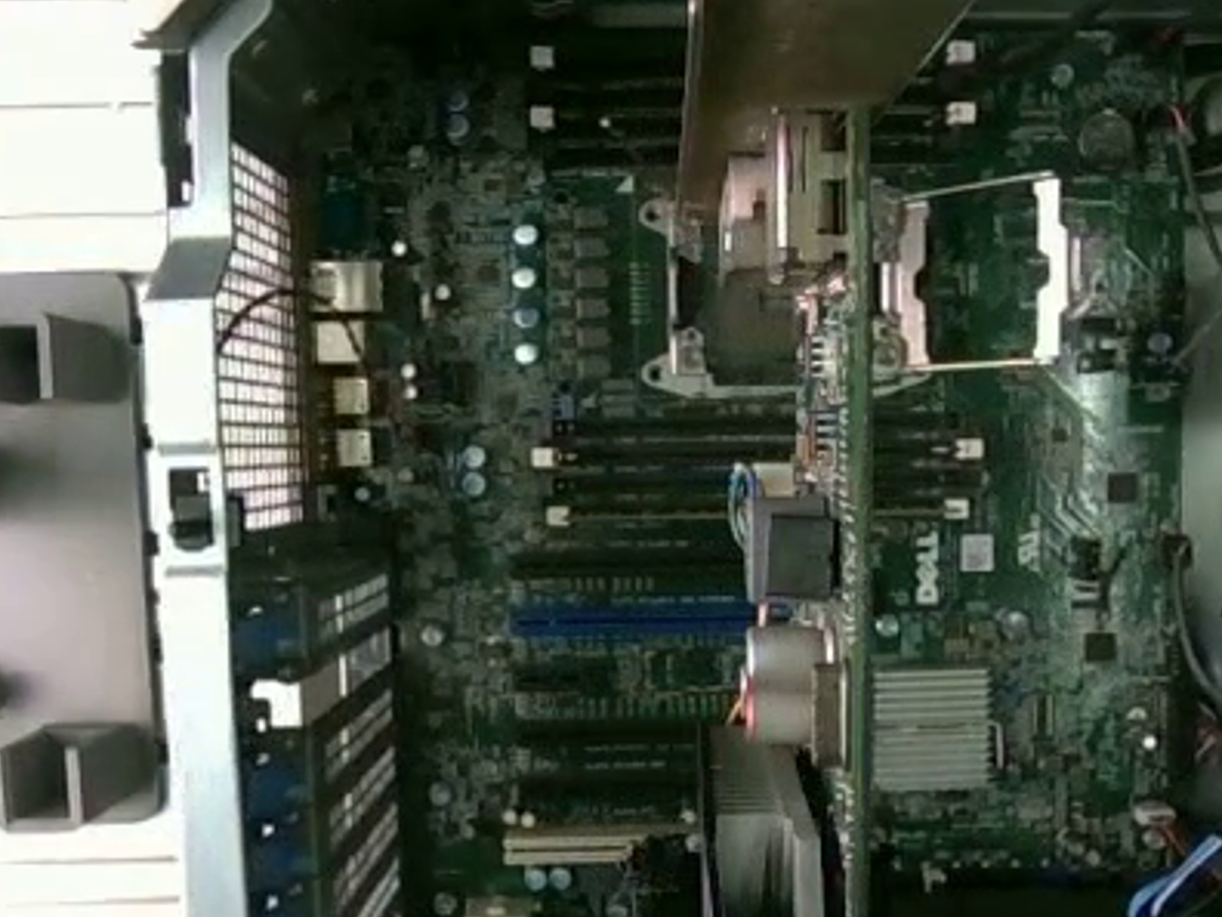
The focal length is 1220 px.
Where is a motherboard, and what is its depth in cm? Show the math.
Location: (550, 483)
Opposite edges: (362, 500), (1174, 483)
Apparent span = sqrt((1174 - 362)**2 + (500 - 483)**2) = 812 px
True span ~ 29.4 cm
Distance = focal length * true span / apparent span = 1220 * 29.4 / 812 = 44.2 cm
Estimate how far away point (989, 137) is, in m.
0.429
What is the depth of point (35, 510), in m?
0.453
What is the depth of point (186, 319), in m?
0.286
